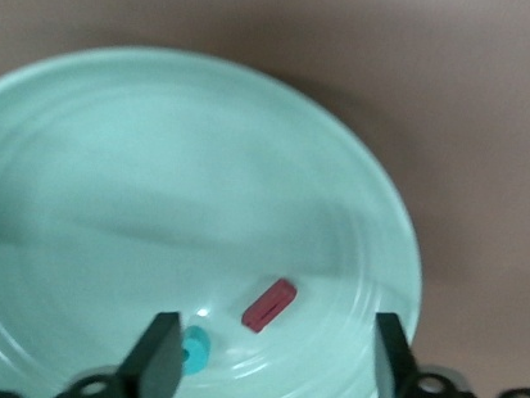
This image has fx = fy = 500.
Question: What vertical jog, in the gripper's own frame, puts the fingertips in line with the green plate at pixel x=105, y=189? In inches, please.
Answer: Shift 1.7 in up.

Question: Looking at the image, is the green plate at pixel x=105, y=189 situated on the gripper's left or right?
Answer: That's left.

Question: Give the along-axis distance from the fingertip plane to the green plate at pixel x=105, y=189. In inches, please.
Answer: Close to 1.4 in.

